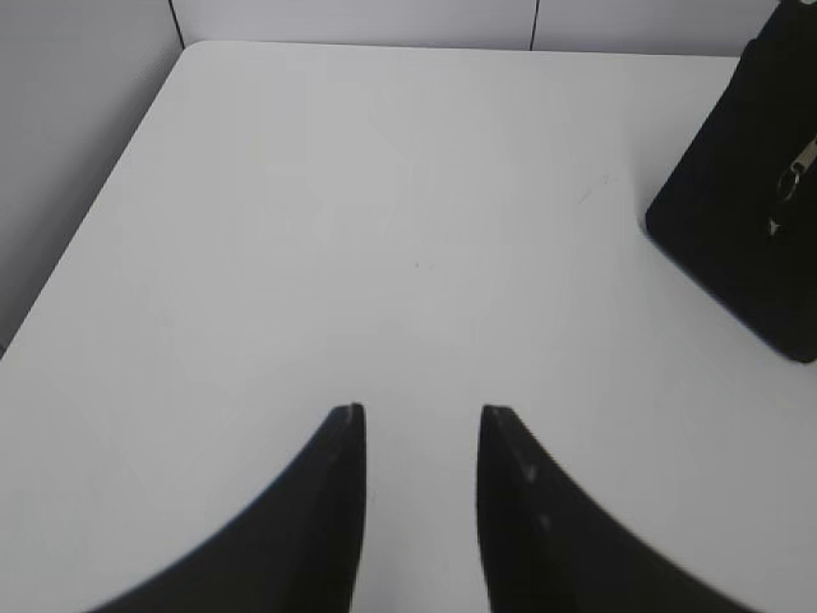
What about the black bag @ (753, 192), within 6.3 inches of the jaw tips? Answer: no
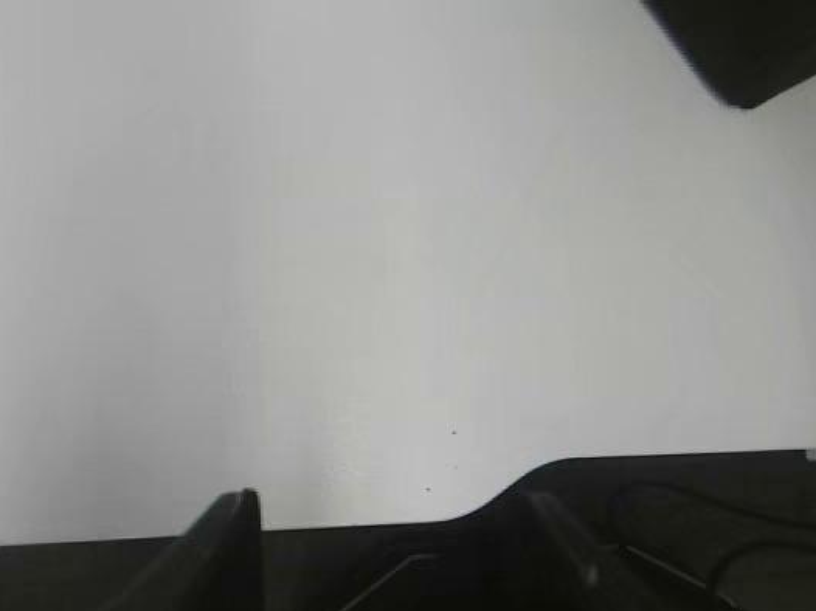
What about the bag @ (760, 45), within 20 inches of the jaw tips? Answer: yes
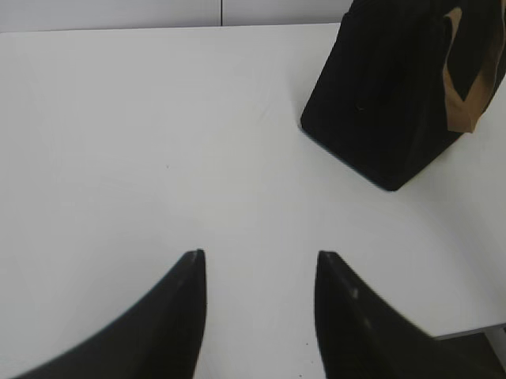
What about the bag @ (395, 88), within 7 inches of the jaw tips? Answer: no
